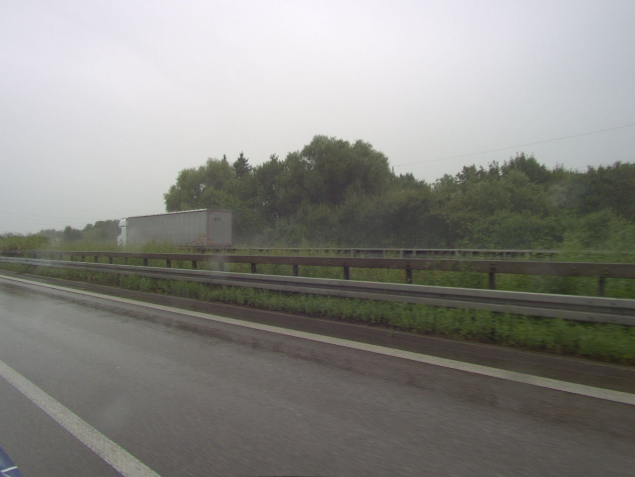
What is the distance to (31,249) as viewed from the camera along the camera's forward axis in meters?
21.0

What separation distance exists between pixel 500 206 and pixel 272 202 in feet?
85.9

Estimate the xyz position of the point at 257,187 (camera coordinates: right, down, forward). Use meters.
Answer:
(-8.49, -7.05, 55.16)

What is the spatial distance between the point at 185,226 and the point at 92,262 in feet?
57.3

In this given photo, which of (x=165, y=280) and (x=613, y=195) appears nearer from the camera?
(x=165, y=280)

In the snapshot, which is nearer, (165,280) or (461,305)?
(461,305)

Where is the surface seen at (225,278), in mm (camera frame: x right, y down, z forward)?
(-2268, 952, 9571)

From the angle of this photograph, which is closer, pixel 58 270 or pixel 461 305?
pixel 461 305

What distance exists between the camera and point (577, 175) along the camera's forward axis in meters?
48.1

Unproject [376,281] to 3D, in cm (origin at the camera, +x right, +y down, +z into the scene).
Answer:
(121, 87, 841)

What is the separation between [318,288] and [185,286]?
14.9 feet

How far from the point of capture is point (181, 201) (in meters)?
59.8

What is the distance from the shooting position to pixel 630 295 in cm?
548

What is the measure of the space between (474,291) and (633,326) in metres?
1.79

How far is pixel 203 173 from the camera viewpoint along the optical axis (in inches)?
2466

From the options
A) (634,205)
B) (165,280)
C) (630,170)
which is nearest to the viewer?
(165,280)

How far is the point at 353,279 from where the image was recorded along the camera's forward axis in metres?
7.84

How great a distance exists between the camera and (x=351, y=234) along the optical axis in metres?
35.1

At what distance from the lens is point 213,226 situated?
3048cm

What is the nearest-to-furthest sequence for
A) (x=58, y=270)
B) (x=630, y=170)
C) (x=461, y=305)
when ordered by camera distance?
(x=461, y=305)
(x=58, y=270)
(x=630, y=170)

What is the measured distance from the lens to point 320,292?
768 centimetres

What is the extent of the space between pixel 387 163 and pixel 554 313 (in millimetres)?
45457

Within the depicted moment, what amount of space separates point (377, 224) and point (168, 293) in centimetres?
2424
